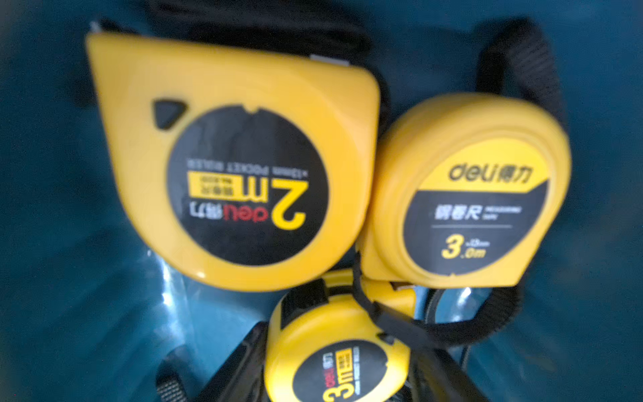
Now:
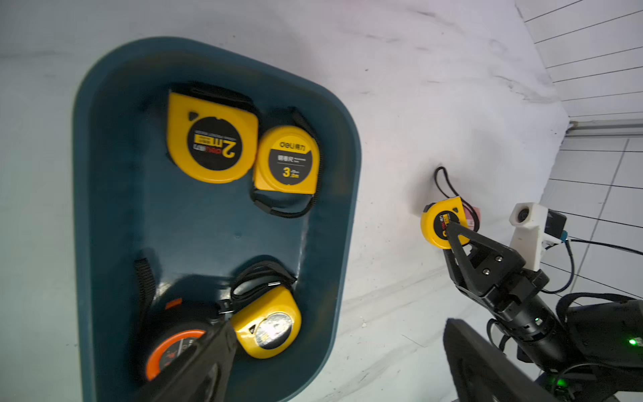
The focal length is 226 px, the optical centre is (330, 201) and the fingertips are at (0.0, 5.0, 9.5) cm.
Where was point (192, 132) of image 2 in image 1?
[179, 166]
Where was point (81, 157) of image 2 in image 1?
out of view
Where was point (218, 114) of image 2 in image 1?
[248, 93]
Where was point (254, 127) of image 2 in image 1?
[364, 119]
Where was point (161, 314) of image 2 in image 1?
out of view
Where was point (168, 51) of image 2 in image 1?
out of view
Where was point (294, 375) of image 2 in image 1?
out of view
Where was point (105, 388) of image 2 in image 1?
out of view
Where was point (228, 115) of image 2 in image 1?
[281, 90]
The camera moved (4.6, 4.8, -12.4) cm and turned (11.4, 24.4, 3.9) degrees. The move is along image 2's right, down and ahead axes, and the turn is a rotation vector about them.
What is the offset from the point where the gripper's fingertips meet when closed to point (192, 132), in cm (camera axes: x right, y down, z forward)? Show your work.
In image 1: (179, 166)
Lens distortion: small
With the camera's turn undone = (179, 166) rotated by (-11.4, -24.4, -3.9) degrees = (-32, 226)
Shift in x = -32 - 192 = -224 px
Pixels from centre = -32 - 330 = -362 px
Depth = (focal length * move right - pixels from centre * move ahead) / shift = (226 * 4.6 - (-362) * (-12.4)) / (-224) = (1039.6 - 4488.8) / (-224) = -3449.2 / (-224) = 15.4 cm
Right of the camera ≈ -9.4 cm
Down from the camera ≈ -4.4 cm
Offset = (right, down, depth) - fingertips = (-9.4, -4.4, 15.4) - (0.0, 5.0, 9.5) = (-9.4, -9.4, 5.9) cm
Would the fingertips close on that exact spot? no
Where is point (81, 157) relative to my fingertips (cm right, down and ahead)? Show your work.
In image 1: out of view, so can't triangulate
Depth by eye ≈ 10.4 cm
Right of the camera = (x - centre x) * depth / focal length = (81 - 330) * 10.4 / 226 = -11.5 cm
Down from the camera = (y - centre y) * depth / focal length = (157 - 201) * 10.4 / 226 = -2.0 cm
Offset = (right, down, depth) - fingertips = (-11.5, -2.0, 10.4) - (0.0, 5.0, 9.5) = (-11.5, -7.0, 0.9) cm
Would the fingertips close on that exact spot? no
